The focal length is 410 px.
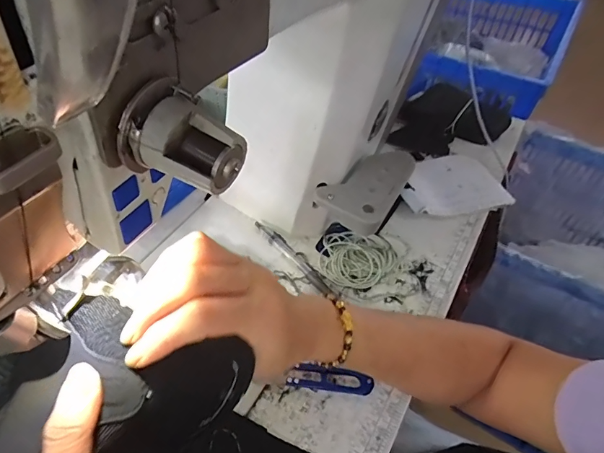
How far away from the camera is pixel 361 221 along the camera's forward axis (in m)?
0.398

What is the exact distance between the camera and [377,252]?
0.479 meters

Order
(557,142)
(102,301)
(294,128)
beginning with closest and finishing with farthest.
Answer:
1. (102,301)
2. (294,128)
3. (557,142)

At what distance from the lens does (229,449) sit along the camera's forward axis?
12.96 inches

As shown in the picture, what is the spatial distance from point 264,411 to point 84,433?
217 mm

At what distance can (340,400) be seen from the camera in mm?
378

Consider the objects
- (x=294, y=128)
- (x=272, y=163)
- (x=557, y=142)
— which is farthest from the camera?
(x=557, y=142)

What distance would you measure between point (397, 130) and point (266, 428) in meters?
0.477

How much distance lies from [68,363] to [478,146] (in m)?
0.579

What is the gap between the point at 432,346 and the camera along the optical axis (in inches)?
13.07

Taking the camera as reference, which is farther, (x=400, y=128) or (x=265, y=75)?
(x=400, y=128)

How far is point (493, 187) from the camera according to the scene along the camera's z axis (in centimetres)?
56.1

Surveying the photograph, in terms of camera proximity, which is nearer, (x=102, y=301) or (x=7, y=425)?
(x=7, y=425)

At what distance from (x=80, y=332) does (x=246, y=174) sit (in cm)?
26.1

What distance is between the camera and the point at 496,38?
1711 mm

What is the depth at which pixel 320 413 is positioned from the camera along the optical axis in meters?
0.369

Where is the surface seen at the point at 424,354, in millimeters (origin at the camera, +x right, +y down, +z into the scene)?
(92, 97, 324)

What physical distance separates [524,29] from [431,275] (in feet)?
4.792

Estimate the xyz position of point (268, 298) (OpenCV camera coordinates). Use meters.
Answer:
(-0.018, 0.038, 0.218)

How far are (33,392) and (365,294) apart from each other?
33.3cm

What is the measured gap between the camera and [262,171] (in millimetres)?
422

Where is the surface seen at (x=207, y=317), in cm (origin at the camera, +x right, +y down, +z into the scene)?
(-4.5, 4.4, 19.4)
